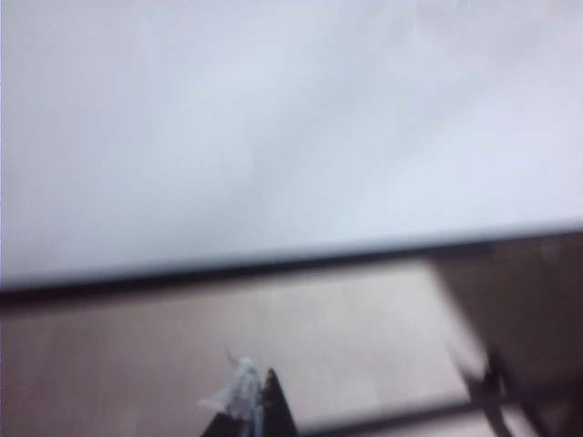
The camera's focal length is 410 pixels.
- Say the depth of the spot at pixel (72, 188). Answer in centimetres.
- 39cm
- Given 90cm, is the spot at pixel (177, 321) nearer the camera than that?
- No
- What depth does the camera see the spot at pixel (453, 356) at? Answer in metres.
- 1.24m
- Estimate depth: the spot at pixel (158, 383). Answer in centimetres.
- 117cm
